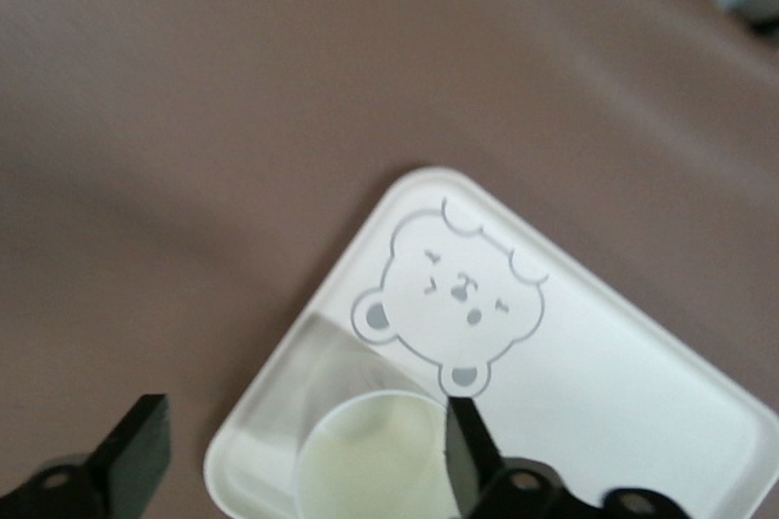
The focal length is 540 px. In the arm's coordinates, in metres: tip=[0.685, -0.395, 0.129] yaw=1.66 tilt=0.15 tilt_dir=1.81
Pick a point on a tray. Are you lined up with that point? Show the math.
Tray: at (444, 284)
Where the gripper would land: (286, 331)
Error right in the image: about 0.088 m
Error up in the image: about 0.021 m
Image right, in the arm's axes = (cos(yaw), sin(yaw)) = (cos(1.66), sin(1.66)) = (-0.089, 0.996)
Image up, in the arm's axes = (-sin(yaw), cos(yaw)) = (-0.996, -0.089)
Move = error right * image right + error up * image up = 0.088 * (-0.089, 0.996) + 0.021 * (-0.996, -0.089) = (-0.029, 0.086) m
New position = tip + move = (0.685, -0.395) + (-0.029, 0.086) = (0.656, -0.309) m
Length of the move = sqrt((-0.029)^2 + 0.086^2) = 0.091 m
Lined up (within 0.02 m)? 0.091 >= 0.02, so no
